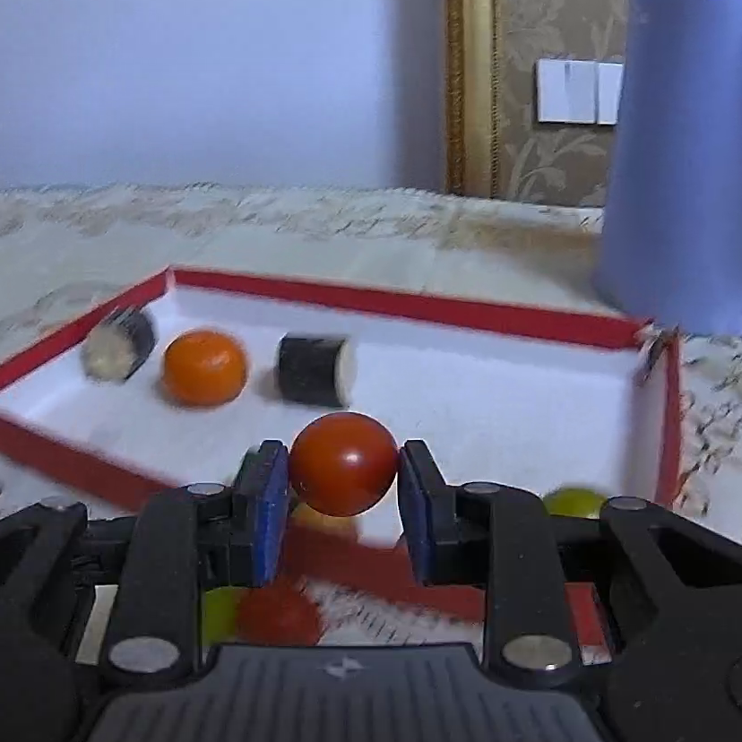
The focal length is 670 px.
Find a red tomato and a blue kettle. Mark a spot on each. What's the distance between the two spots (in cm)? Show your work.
Red tomato: at (345, 463), depth ≈ 13.1 cm
Blue kettle: at (699, 166), depth ≈ 36.6 cm
Gap across the image ≈ 24.7 cm
Depth gap = 36.6 - 13.1 = 23.5 cm
Straight-line distance = sqrt(gap across the image^2 + depth gap^2) = sqrt(24.7^2 + 23.5^2) = 34.1 cm
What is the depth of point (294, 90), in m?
1.024
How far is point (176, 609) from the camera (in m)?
0.064
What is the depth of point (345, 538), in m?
0.208
